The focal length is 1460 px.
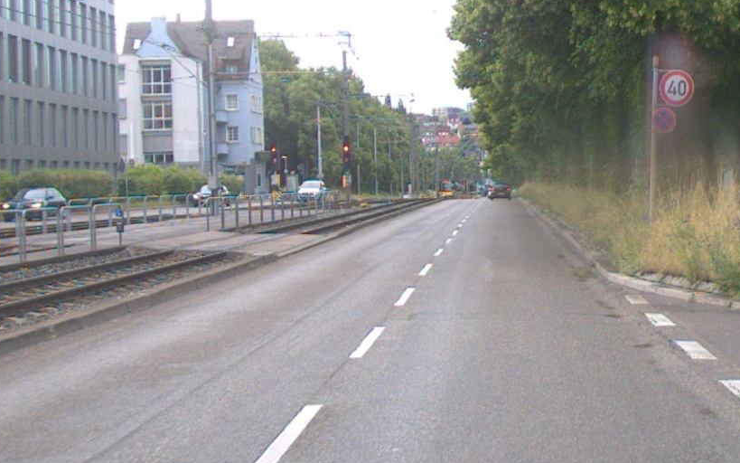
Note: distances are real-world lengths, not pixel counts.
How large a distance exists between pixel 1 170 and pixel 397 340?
61588 mm

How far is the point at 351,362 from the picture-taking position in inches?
510

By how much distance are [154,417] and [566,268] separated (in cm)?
1721

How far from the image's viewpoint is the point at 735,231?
20.2 meters

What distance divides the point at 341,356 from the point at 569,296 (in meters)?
7.45

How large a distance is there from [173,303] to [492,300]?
4.20 meters

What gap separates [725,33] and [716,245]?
15.5 m

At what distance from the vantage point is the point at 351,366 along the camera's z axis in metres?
12.7

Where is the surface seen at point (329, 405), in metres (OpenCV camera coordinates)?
(-0.27, 1.16, 10.43)

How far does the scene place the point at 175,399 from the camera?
1091 centimetres

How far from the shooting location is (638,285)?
856 inches

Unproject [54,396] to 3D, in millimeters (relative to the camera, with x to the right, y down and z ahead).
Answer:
(-2351, 1177, 11367)

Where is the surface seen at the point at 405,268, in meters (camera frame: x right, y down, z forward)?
(0.65, 0.63, 26.67)

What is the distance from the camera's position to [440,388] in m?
11.4

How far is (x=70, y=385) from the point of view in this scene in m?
11.8

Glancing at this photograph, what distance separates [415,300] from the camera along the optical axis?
774 inches

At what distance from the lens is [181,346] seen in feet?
47.4
